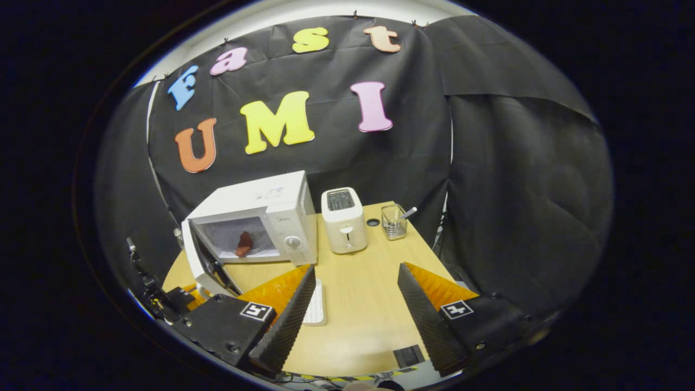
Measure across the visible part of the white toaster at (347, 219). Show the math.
True size ≈ 11.7 cm
Edge pixels: (324, 224), (363, 216)
Apparent size = √((363 − 324)² + (224 − 216)²) = 40 px
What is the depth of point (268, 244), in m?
0.569
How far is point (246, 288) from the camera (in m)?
0.416
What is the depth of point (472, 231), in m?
0.772
